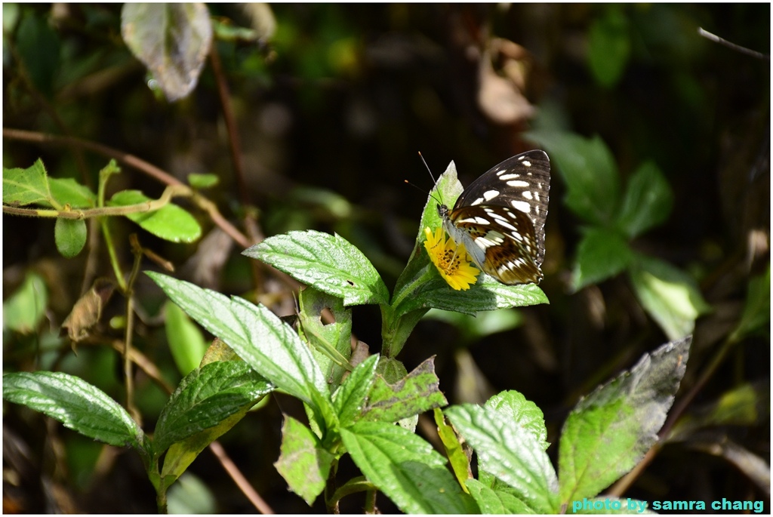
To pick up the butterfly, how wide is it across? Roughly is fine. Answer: Roughly 0.05 m.
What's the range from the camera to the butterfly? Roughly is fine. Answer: Depth: 0.42 m.
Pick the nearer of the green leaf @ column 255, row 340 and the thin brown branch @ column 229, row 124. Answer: Closer: the green leaf
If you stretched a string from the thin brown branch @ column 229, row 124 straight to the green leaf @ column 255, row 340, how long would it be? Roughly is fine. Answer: About 0.23 m.
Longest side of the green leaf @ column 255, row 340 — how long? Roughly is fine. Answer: Probably 0.08 m.
